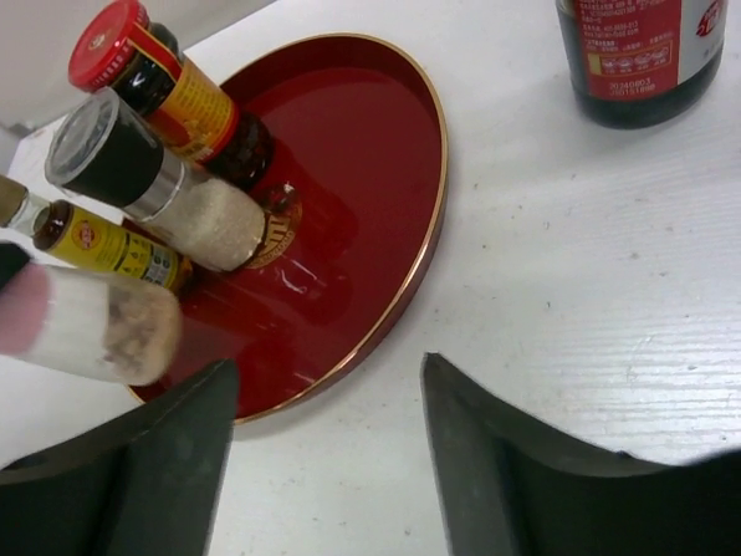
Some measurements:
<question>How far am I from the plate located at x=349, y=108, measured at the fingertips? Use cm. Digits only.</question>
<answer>26.6</answer>
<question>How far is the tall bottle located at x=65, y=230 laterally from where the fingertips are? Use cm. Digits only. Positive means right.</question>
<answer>-17.0</answer>
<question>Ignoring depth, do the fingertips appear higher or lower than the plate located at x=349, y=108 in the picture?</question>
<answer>lower</answer>
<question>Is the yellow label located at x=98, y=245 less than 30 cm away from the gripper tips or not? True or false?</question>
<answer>true</answer>
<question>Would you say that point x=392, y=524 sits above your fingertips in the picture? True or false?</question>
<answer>false</answer>
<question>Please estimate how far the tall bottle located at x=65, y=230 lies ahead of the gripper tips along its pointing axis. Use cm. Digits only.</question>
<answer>15.1</answer>
